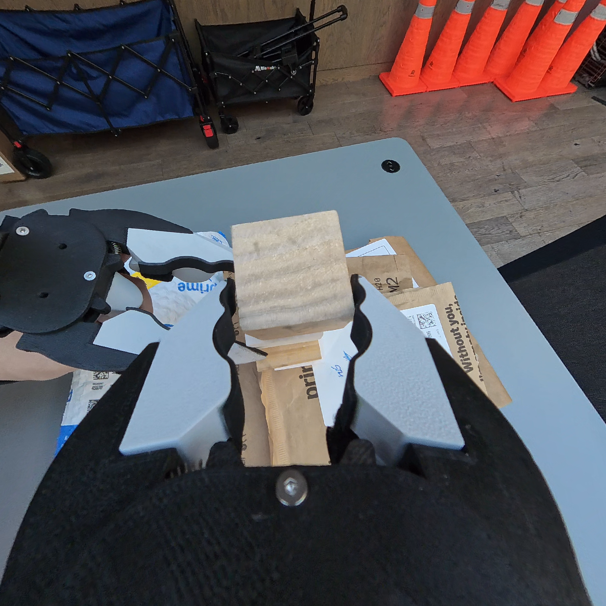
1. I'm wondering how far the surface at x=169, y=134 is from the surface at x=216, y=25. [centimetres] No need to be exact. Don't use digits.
Seventy centimetres.
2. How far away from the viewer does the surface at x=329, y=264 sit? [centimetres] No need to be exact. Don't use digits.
Twelve centimetres.
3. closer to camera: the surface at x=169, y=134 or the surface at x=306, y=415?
The surface at x=306, y=415.
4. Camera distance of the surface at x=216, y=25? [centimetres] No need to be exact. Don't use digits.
One hundred sixty-five centimetres.
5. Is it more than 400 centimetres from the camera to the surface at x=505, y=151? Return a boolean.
False
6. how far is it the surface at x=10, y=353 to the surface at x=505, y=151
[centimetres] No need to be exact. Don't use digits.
Two hundred fifty-nine centimetres.
